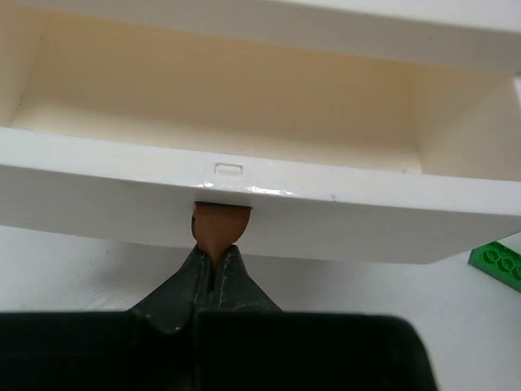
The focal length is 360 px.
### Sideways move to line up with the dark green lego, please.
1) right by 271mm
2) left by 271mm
1)

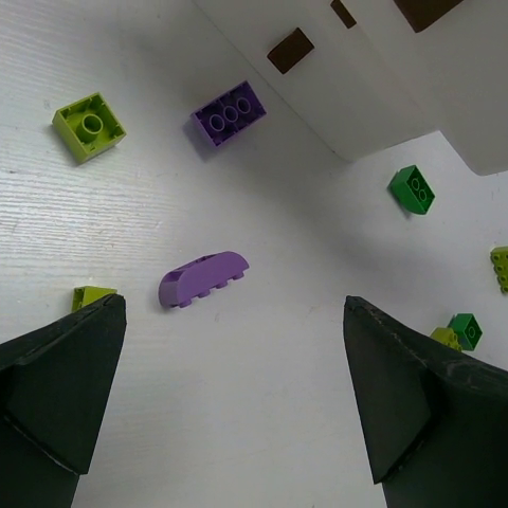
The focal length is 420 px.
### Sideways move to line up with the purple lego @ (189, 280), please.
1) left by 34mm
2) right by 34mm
1)

